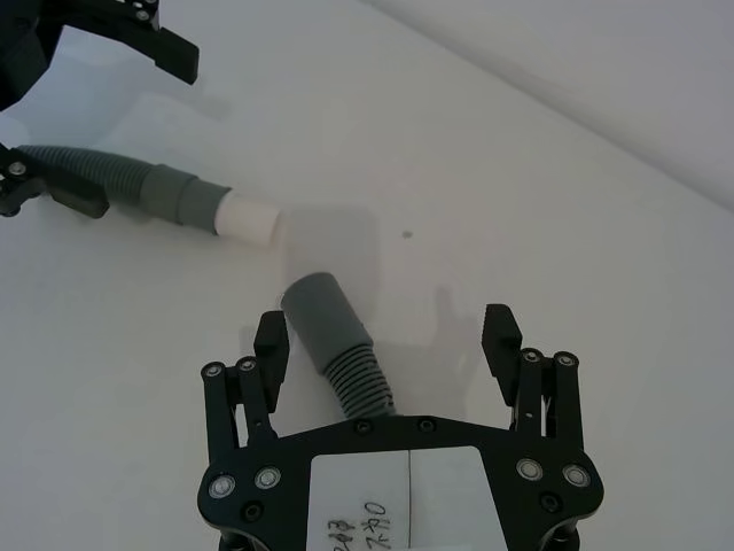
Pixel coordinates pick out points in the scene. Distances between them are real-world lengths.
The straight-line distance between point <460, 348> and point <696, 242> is 18.0 centimetres.
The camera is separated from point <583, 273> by 26.3 centimetres.
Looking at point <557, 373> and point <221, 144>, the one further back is point <221, 144>.
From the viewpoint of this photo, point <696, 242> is 28.6 centimetres away.
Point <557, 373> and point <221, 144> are 23.0 centimetres apart.
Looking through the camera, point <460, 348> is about 23.6 centimetres away.
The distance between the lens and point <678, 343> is 24.9 centimetres.
